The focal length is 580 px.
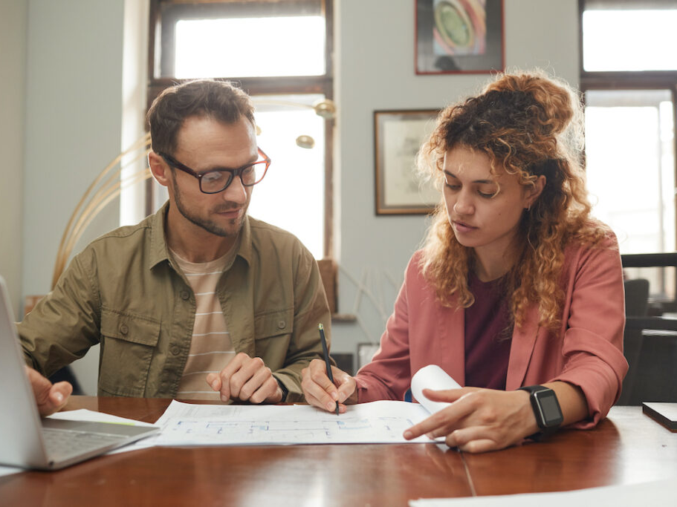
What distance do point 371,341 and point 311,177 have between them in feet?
3.41

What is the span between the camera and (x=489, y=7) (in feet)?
10.4

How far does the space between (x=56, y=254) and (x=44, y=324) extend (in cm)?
212

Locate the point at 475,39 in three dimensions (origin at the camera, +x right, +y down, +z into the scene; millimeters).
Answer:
(749, -1172, 3176)

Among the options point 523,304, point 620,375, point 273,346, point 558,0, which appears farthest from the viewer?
point 558,0

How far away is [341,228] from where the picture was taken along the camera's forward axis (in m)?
3.17

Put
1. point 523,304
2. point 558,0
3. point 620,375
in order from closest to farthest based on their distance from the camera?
point 620,375 → point 523,304 → point 558,0

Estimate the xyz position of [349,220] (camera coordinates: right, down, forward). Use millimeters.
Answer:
(61, -179, 3164)

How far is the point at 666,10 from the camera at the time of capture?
3416 mm

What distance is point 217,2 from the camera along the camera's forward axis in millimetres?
3511

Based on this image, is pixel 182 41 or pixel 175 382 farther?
pixel 182 41

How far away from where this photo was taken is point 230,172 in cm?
134

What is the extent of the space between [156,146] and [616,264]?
1078 millimetres

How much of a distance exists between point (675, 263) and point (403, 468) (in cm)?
86

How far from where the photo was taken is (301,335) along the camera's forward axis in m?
1.44

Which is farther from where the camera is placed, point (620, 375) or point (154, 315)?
point (154, 315)

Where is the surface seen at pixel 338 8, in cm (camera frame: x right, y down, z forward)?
(0, -135, 320)

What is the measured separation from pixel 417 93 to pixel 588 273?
2240 mm

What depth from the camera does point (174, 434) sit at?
0.79 meters

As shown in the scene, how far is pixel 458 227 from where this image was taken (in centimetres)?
124

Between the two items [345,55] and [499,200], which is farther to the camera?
[345,55]

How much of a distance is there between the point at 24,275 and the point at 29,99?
38.1 inches

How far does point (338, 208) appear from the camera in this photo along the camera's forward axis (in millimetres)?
3252
